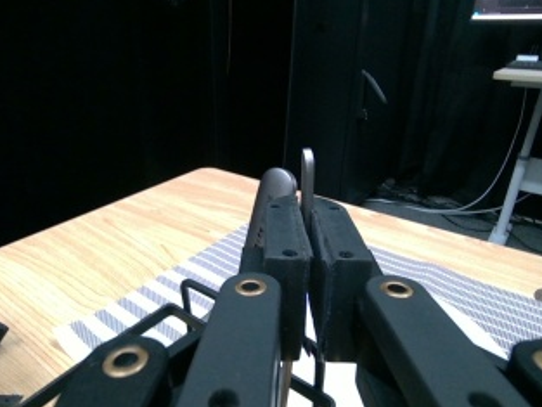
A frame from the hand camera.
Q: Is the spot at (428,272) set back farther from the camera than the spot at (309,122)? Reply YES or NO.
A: NO
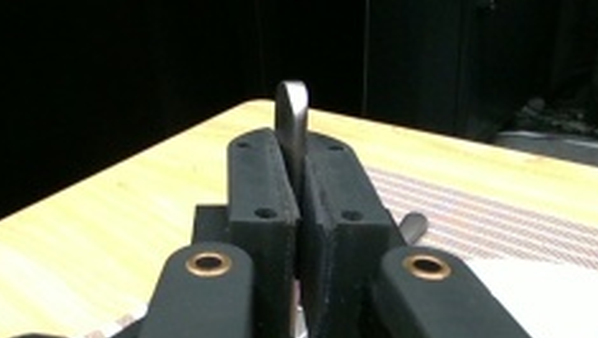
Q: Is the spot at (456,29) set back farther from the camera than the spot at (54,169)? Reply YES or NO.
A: YES
